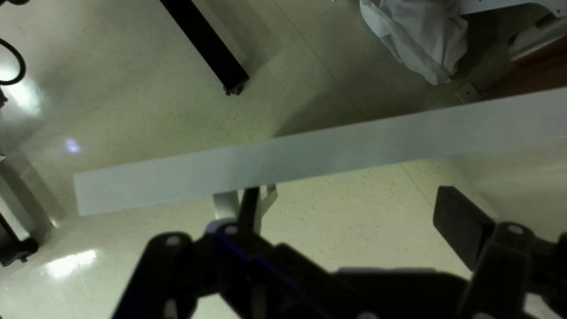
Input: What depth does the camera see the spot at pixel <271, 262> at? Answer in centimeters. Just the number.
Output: 9.0
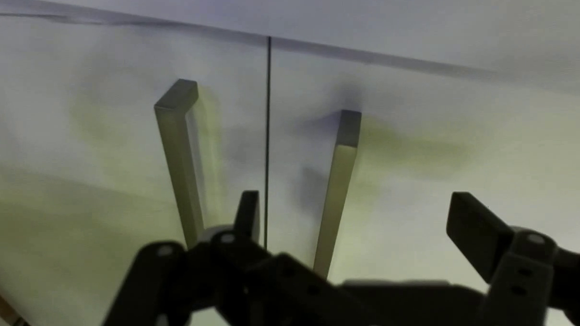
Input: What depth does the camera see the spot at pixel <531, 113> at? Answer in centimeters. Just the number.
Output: 18.3
